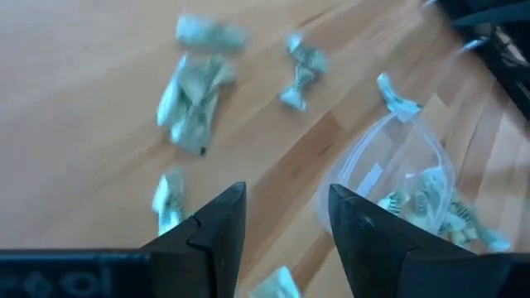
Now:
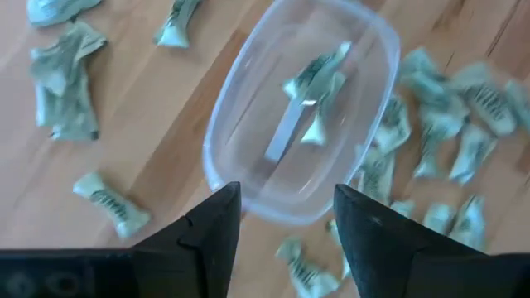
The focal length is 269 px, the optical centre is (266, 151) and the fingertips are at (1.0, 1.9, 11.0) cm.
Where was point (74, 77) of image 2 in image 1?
[207, 94]
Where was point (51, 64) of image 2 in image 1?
[198, 77]
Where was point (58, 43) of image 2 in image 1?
[209, 63]
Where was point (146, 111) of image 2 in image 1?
[255, 147]
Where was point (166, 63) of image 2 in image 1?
[278, 114]
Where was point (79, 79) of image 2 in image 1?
[210, 97]
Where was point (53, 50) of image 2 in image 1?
[204, 66]
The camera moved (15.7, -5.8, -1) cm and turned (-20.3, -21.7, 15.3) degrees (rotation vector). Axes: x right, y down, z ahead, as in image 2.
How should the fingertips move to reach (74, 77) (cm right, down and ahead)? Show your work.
In image 1: (207, 94)
Lens distortion: small
Corrected for the turn = (207, 94) rotated by (20.3, 21.7, -15.3) degrees = (280, -9)
Disparity in x = 280 - 74 = 206 px
Pixels from centre = 280 - 266 = 14 px
Depth = (focal length · move right - pixels from centre · move ahead) / disparity = (269 · 15.7 - 14 · (-1)) / 206 = (4223.3 - (-14)) / 206 = 4237.3 / 206 = 20.6 cm
Right of the camera ≈ -14.9 cm
Down from the camera ≈ -5.8 cm
From the fingertips = (right, down, depth) - fingertips = (-14.9, -5.8, 20.6) - (1.0, 1.9, 11.0) = (-15.9, -7.7, 9.6) cm
Between the fingers? no
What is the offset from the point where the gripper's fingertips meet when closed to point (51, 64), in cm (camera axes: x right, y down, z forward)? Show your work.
In image 1: (198, 77)
Lens distortion: small
Corrected for the turn = (198, 77) rotated by (20.3, 21.7, -15.3) degrees = (265, -25)
Disparity in x = 265 - 51 = 214 px
Pixels from centre = 265 - 266 = -1 px
Depth = (focal length · move right - pixels from centre · move ahead) / disparity = (269 · 15.7 - (-1) · (-1)) / 214 = (4223.3 - 1) / 214 = 4222.3 / 214 = 19.7 cm
Right of the camera ≈ -16.0 cm
Down from the camera ≈ -6.5 cm
From the fingertips = (right, down, depth) - fingertips = (-16.0, -6.5, 19.7) - (1.0, 1.9, 11.0) = (-17.0, -8.4, 8.7) cm
Between the fingers? no
